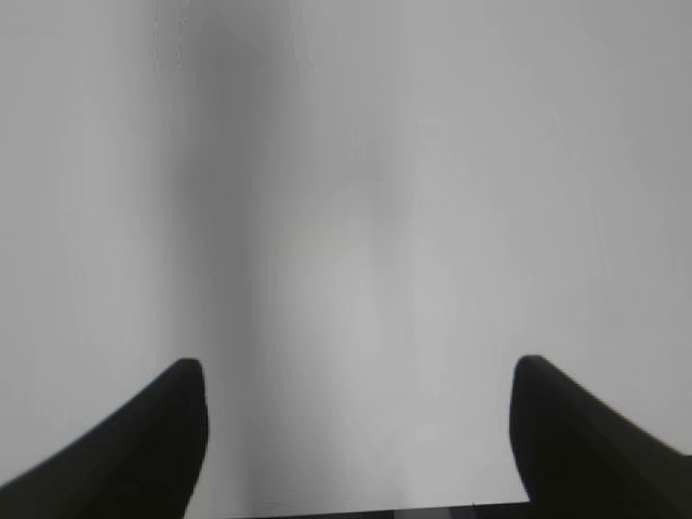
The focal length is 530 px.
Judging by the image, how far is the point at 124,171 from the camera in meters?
0.336

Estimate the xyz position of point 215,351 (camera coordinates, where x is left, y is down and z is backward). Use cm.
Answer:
(8.5, 7.2, -34.6)

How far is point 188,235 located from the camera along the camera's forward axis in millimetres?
338

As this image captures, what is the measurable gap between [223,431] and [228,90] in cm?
22.0

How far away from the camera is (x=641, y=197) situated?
314mm

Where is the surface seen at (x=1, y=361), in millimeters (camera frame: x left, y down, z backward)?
(230, 80, -358)

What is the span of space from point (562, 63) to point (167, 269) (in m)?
0.270

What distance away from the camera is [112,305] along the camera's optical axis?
34.8 cm

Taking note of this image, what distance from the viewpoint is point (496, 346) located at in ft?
1.088

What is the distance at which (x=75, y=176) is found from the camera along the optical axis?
13.34 inches

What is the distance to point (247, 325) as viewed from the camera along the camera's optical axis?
1.124ft

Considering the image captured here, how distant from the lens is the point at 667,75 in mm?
304

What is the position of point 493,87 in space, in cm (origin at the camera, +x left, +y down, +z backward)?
(-8.6, -9.1, -31.3)

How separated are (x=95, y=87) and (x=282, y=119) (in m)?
0.118

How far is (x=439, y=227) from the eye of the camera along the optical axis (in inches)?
12.80

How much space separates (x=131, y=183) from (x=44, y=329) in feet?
0.376

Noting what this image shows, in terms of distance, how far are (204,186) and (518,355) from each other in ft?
0.727

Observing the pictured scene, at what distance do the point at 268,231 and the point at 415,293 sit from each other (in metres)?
0.100
